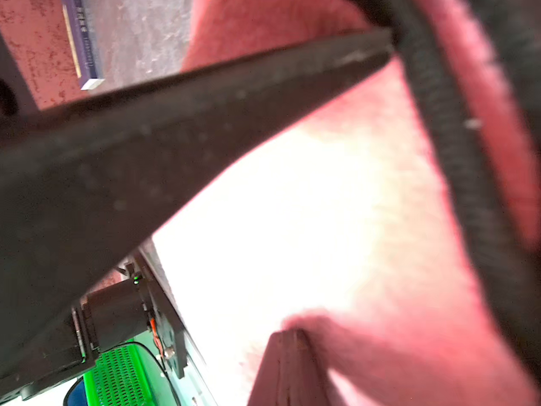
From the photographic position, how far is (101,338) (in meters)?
0.32

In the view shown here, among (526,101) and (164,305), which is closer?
(526,101)

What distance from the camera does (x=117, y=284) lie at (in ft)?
1.20

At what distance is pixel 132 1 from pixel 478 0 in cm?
23.3

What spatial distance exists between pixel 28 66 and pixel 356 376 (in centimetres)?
64.7

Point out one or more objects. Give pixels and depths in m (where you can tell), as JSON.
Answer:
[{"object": "pink dishcloth", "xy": [388, 359]}, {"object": "blue book", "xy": [80, 28], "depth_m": 0.377}]

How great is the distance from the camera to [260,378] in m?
0.08

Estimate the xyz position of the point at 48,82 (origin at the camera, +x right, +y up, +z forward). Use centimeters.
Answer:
(-38.9, 19.8, 51.5)

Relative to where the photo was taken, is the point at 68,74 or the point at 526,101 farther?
the point at 68,74

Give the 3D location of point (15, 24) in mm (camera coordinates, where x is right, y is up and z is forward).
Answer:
(-405, 266, 466)

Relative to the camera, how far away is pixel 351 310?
81 millimetres

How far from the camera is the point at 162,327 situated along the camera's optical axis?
33.1cm

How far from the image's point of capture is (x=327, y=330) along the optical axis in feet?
0.29

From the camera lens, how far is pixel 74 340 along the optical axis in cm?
30.0

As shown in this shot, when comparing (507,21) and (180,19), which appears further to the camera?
(180,19)

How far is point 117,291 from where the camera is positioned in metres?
0.35

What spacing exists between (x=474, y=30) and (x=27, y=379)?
36.9 cm
